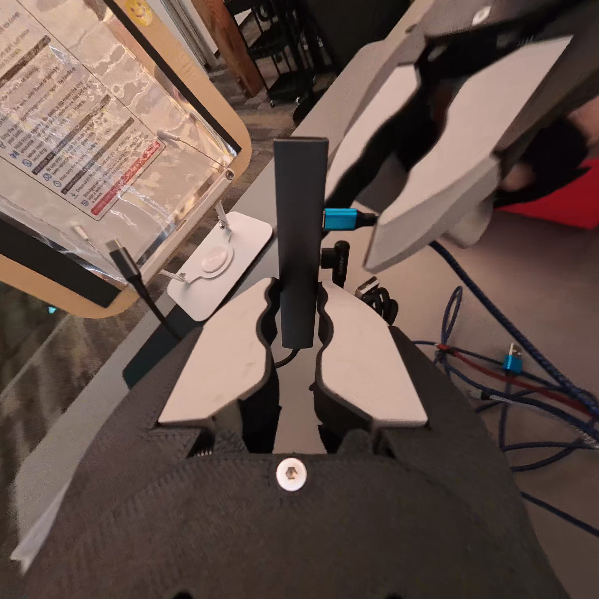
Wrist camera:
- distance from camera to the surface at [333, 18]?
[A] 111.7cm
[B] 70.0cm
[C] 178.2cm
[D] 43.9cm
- [B]
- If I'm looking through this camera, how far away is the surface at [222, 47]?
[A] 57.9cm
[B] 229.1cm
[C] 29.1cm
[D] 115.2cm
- [B]
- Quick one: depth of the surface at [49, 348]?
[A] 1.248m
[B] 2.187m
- [B]
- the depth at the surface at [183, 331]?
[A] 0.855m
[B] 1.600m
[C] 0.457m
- [C]
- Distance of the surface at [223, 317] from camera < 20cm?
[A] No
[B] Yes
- [B]
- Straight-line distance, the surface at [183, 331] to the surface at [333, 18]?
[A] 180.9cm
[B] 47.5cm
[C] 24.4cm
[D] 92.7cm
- [D]
